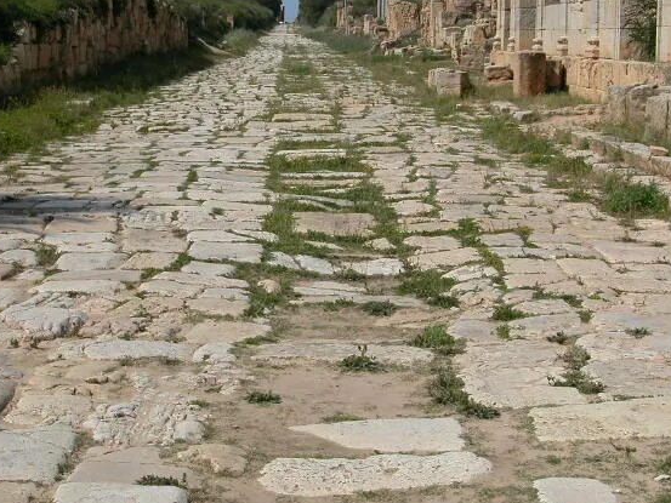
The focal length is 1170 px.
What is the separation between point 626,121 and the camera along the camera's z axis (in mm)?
14941

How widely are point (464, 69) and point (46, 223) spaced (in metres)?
16.3

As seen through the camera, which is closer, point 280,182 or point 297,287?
point 297,287

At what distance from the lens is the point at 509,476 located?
14.9 ft

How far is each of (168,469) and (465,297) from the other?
3.30m

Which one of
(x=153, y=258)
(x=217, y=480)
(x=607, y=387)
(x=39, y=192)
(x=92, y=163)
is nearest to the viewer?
(x=217, y=480)

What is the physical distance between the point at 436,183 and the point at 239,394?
268 inches

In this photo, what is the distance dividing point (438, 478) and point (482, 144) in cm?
1115

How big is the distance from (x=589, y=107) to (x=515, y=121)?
136cm

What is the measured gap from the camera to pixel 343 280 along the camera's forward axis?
808 centimetres

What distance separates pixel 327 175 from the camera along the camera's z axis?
41.8 ft

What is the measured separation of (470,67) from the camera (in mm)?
27847

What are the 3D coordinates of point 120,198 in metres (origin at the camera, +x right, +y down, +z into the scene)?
(-2.00, -0.50, 10.90)

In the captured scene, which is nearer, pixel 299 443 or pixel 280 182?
pixel 299 443

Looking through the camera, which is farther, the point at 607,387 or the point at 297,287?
the point at 297,287

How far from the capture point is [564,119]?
55.7ft

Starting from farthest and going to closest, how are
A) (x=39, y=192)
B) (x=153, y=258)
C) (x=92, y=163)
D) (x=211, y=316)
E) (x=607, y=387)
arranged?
(x=92, y=163), (x=39, y=192), (x=153, y=258), (x=211, y=316), (x=607, y=387)

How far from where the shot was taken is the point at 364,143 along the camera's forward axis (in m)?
15.4

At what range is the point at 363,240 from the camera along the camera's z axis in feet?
30.9

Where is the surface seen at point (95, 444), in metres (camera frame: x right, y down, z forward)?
(-1.00, 0.80, 4.87)

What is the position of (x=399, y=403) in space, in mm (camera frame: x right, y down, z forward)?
(298, 705, 5481)

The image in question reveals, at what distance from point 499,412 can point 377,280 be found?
2.89 meters

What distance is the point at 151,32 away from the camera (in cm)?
3389
